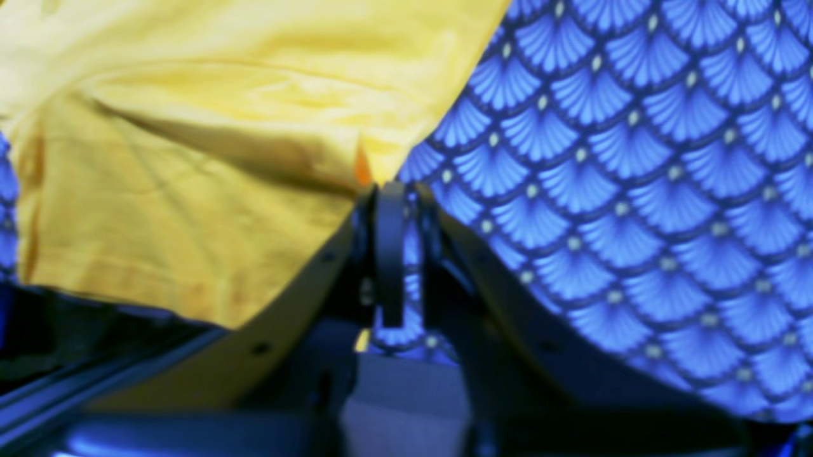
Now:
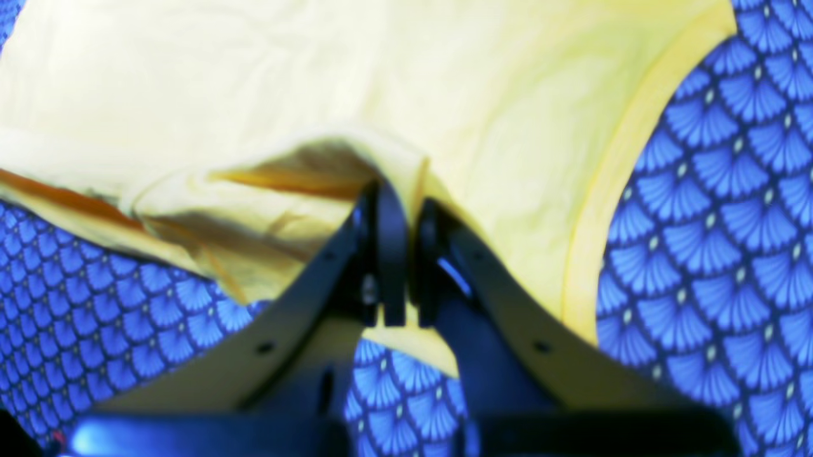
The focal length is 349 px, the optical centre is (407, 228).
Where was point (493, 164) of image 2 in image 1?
out of view
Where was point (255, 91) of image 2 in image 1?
out of view
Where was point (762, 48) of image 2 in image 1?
out of view
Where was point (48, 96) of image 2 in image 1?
out of view
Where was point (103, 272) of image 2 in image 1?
out of view
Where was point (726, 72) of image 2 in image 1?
out of view
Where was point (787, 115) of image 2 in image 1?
out of view
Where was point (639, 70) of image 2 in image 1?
out of view
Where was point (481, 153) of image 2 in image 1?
out of view
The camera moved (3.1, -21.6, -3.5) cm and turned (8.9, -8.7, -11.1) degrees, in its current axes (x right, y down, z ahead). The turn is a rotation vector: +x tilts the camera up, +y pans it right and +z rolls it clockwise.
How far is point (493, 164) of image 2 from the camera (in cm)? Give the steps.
Match in image 1: out of view, so can't triangulate
Depth: about 20.2 cm
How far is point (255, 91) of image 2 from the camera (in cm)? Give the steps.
Match in image 1: out of view, so can't triangulate
Depth: about 25.3 cm
